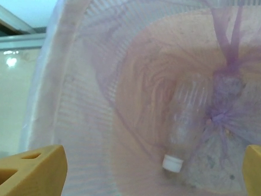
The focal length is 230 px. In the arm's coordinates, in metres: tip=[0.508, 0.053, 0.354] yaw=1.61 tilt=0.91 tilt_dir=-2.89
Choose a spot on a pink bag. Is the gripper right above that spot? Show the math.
Pink bag: at (231, 32)
Going straight down, the gripper lands at: (208, 169)
Offset right in the image ≈ 0.054 m
Offset up in the image ≈ 0.161 m
Image right, in the arm's axes = (cos(yaw), sin(yaw)) = (cos(1.61), sin(1.61)) = (-0.039, 0.999)
Image up, in the arm's axes = (-sin(yaw), cos(yaw)) = (-0.999, -0.039)
Move = offset right × image right + offset up × image up = 0.054 × (-0.039, 0.999) + 0.161 × (-0.999, -0.039) = (-0.163, 0.048) m
Goal = tip + move = (0.508, 0.053) + (-0.163, 0.048) = (0.345, 0.101) m
Distance to move = √((-0.163)² + 0.048²) = 0.170 m
Lined up (within 0.02 m)? 0.170 ≥ 0.02, so no
